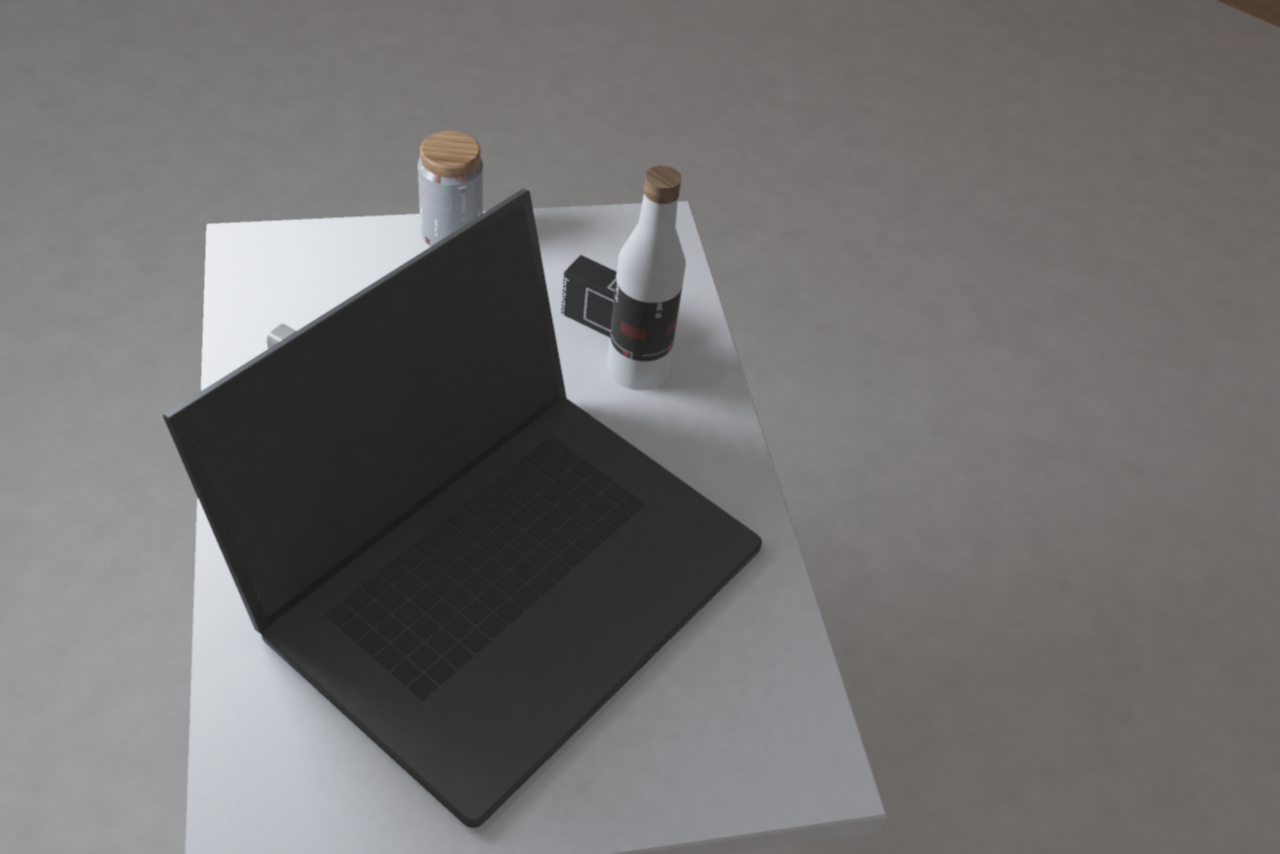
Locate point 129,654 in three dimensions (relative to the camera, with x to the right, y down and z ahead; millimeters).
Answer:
(-789, 351, 2037)

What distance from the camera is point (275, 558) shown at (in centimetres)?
101.2

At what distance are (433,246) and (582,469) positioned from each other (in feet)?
0.82

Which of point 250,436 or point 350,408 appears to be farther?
point 350,408

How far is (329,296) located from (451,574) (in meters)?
0.36

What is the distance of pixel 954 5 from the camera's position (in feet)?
11.56

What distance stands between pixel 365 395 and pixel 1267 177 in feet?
9.13

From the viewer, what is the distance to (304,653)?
1.02 m

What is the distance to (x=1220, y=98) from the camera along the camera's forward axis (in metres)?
3.35

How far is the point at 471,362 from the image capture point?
43.45 inches

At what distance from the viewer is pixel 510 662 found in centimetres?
103.1

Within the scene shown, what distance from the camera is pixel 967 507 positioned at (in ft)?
7.83

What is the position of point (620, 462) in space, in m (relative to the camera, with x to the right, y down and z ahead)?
(-0.017, 0.032, 1.174)

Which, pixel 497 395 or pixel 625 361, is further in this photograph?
pixel 625 361

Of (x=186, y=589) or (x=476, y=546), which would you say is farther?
(x=186, y=589)

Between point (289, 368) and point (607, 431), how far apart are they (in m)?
0.33

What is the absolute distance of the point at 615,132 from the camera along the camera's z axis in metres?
3.02
